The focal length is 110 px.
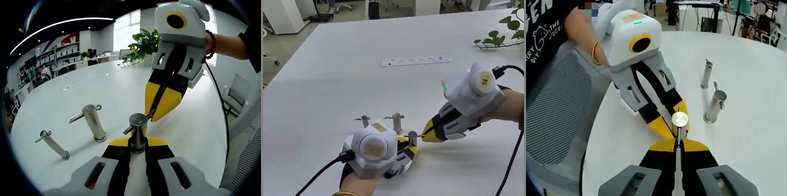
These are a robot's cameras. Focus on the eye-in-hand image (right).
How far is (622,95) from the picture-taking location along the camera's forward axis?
0.14 meters

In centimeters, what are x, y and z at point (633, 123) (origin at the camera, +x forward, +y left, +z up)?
(19.6, 4.1, -4.6)

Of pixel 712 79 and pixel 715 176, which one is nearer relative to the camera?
pixel 715 176

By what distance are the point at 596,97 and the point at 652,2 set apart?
5336mm

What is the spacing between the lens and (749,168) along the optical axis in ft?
0.34

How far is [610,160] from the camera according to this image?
15.4 cm

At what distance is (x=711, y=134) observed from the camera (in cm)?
16.0

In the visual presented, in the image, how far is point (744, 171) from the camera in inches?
4.06

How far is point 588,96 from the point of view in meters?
0.27

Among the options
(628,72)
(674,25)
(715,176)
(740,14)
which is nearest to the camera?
(715,176)

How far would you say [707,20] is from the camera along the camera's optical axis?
1.54m

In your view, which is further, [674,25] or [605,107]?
[674,25]

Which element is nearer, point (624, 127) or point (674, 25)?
point (624, 127)

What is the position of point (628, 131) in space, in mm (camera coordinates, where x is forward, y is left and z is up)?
(186, 50, -59)

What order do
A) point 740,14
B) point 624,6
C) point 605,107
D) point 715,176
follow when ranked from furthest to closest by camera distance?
1. point 740,14
2. point 605,107
3. point 624,6
4. point 715,176

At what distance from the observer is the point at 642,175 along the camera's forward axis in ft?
0.18

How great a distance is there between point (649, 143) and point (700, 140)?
0.08 m

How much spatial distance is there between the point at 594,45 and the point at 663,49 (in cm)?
24.7

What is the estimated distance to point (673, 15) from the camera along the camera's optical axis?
273.2 centimetres

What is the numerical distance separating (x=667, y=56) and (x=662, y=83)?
0.670 ft

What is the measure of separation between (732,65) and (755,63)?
0.402 ft

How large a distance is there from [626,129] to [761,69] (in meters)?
0.44

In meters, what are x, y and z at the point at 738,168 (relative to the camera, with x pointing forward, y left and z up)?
(0.111, -0.121, -0.117)
